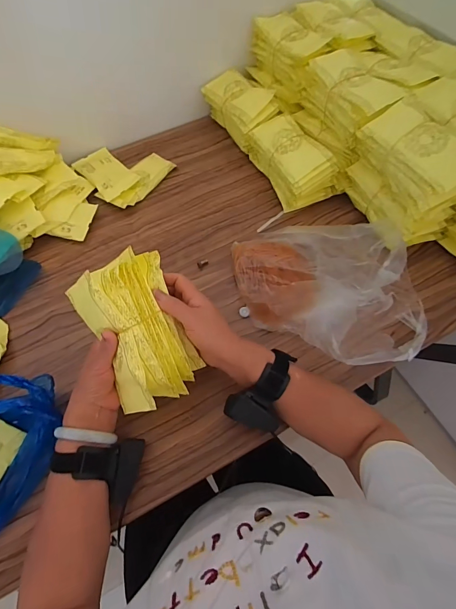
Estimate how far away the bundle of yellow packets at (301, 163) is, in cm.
64.1
